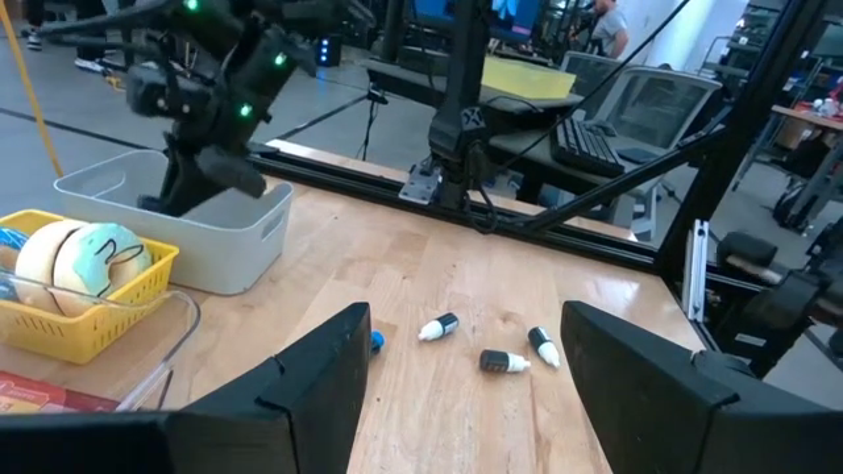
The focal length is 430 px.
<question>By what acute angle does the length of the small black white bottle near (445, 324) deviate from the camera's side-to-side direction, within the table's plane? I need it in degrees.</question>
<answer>40</answer>
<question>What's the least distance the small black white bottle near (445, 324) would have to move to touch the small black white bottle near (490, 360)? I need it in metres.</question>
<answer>0.044</answer>
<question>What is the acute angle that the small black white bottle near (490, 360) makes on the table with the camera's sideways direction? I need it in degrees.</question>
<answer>5</answer>
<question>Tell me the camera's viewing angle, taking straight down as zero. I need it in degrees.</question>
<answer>62</answer>
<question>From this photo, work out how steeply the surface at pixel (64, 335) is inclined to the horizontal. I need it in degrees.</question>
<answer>82</answer>
